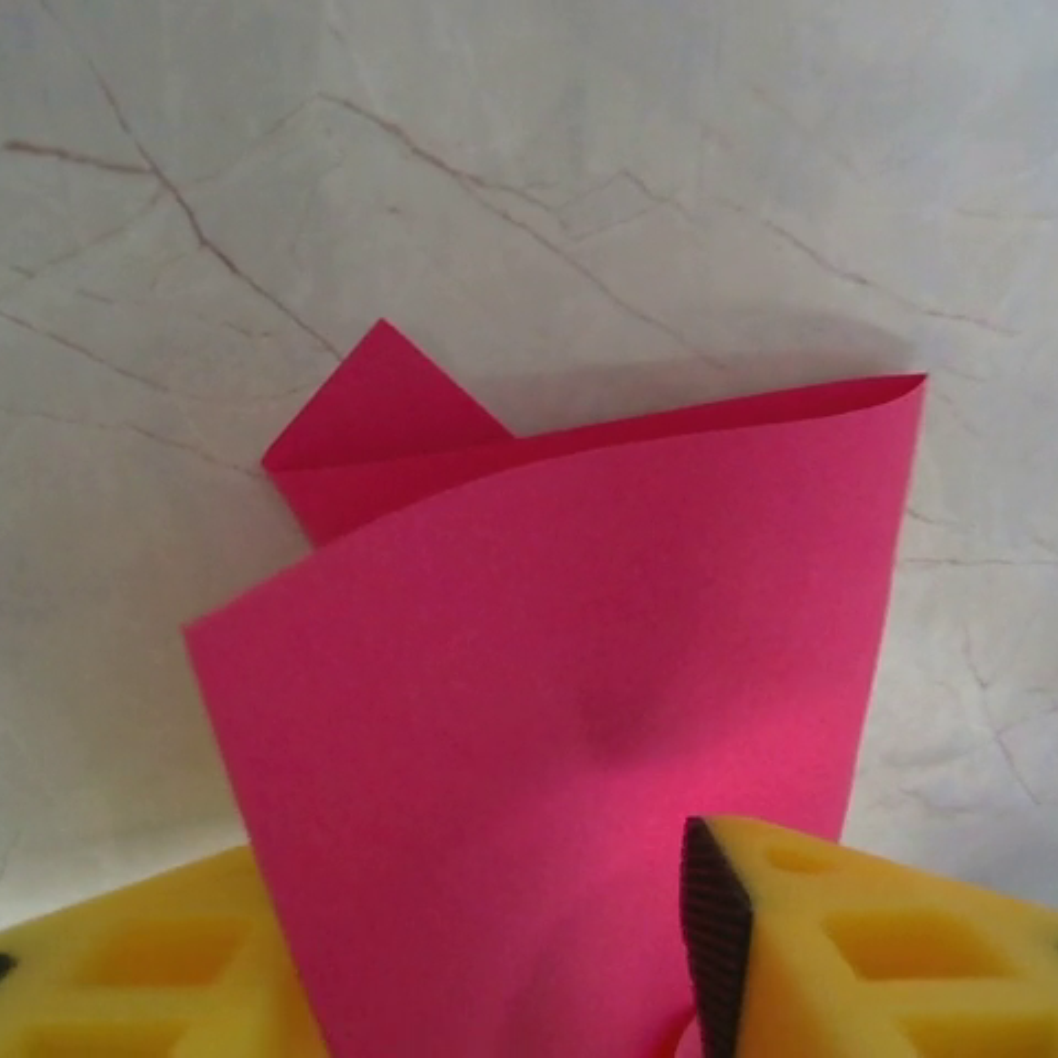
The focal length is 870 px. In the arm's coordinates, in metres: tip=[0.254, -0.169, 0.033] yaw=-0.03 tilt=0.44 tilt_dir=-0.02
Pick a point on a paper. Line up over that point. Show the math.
Paper: pixel (549, 649)
Spot straight below the gripper: (532, 859)
Offset right in the image ≈ 0.004 m
Offset up in the image ≈ 0.023 m
Image right, in the arm's axes = (cos(yaw), sin(yaw)) = (cos(-0.03), sin(-0.03)) = (1.000, -0.030)
Image up, in the arm's axes = (-sin(yaw), cos(yaw)) = (0.030, 1.000)
Move = offset right × image right + offset up × image up = 0.004 × (1.000, -0.030) + 0.023 × (0.030, 1.000) = (0.005, 0.023) m
New position = tip + move = (0.254, -0.169) + (0.005, 0.023) = (0.259, -0.146) m
Length of the move = √(0.005² + 0.023²) = 0.024 m
Already lined up (within 0.02 m)? 0.024 ≥ 0.02, so no
